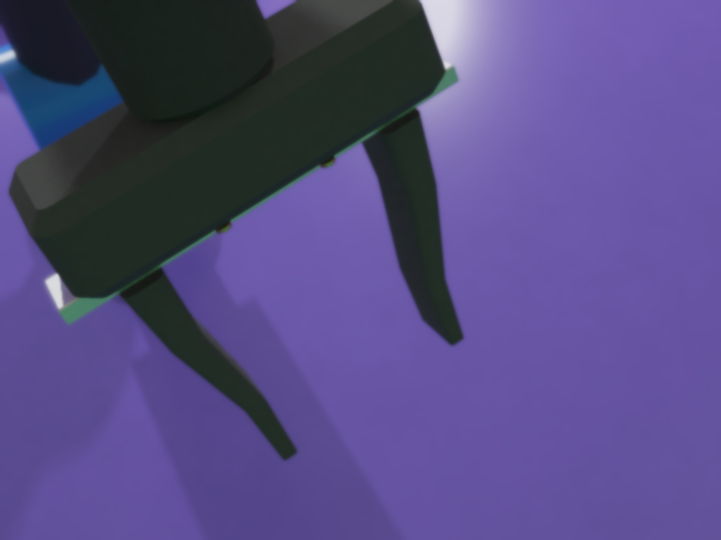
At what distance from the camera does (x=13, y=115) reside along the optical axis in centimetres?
90.4

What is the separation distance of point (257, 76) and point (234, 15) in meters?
0.018

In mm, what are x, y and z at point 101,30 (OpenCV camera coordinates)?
(-63, -58, 247)

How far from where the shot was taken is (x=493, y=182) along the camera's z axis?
0.839 m

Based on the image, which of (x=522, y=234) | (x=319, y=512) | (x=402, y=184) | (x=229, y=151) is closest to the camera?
(x=229, y=151)

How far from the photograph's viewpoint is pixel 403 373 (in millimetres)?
748

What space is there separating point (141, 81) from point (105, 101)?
1.637ft

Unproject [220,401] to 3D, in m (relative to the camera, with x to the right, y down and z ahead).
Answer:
(-0.102, 0.096, 0.743)

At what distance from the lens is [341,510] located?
2.279 ft

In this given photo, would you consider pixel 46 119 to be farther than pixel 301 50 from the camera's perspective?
Yes

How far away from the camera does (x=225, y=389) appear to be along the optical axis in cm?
30.7

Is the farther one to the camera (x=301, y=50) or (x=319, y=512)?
(x=319, y=512)

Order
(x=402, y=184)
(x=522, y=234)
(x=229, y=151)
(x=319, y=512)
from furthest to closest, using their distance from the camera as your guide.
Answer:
(x=522, y=234)
(x=319, y=512)
(x=402, y=184)
(x=229, y=151)

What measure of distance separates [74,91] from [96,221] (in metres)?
0.497

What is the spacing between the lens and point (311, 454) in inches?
28.25

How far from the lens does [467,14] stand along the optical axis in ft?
3.102

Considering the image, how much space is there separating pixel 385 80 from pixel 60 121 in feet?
1.641

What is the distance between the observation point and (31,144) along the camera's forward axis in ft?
2.904

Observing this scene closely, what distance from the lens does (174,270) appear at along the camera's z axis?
0.807 metres

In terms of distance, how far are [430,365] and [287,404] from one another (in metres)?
0.108

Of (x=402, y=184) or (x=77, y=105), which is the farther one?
(x=77, y=105)

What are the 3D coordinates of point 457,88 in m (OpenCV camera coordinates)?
(0.085, -0.158, 0.896)

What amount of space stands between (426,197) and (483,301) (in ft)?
1.560
